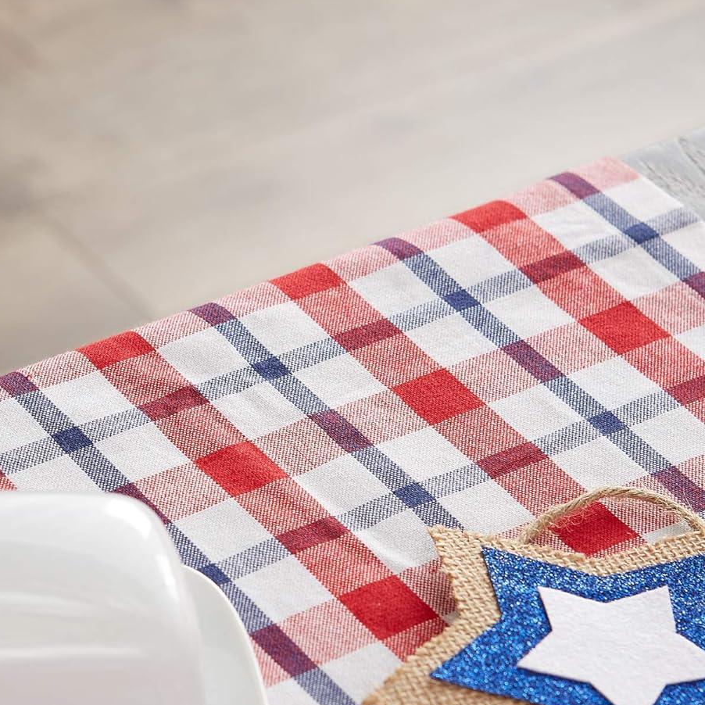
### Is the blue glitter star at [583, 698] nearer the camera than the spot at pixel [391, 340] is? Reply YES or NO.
YES.

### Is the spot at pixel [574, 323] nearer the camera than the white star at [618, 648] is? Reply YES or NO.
NO.

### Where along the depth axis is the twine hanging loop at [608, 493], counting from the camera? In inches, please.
Estimated at 26.8 in.

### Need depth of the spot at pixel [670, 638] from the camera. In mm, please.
Estimated at 636 mm.

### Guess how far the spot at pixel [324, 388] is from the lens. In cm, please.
I'd estimate 72.3 cm.

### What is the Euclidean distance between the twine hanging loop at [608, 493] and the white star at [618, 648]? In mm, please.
It's about 65 mm.

